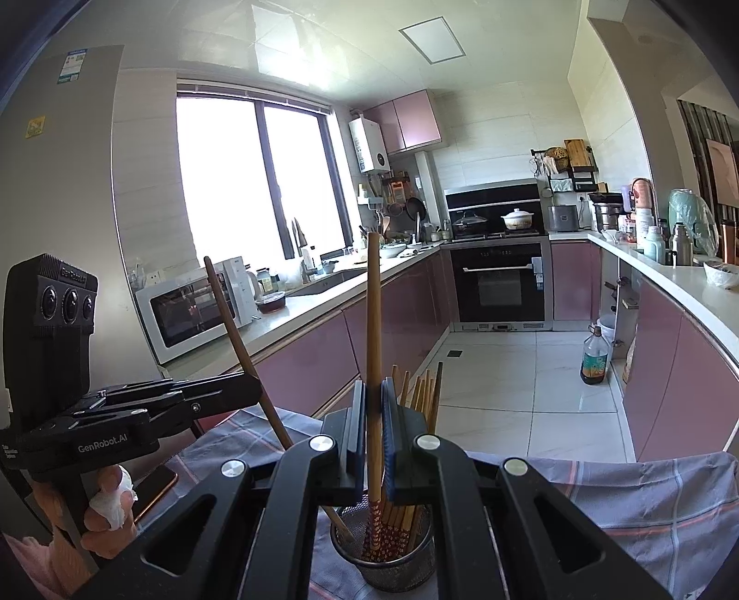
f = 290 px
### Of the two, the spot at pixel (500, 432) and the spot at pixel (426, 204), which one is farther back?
the spot at pixel (426, 204)

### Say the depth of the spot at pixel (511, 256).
2.02 m

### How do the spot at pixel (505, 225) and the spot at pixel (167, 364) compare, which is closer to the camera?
the spot at pixel (167, 364)

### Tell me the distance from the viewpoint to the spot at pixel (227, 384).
0.14 m

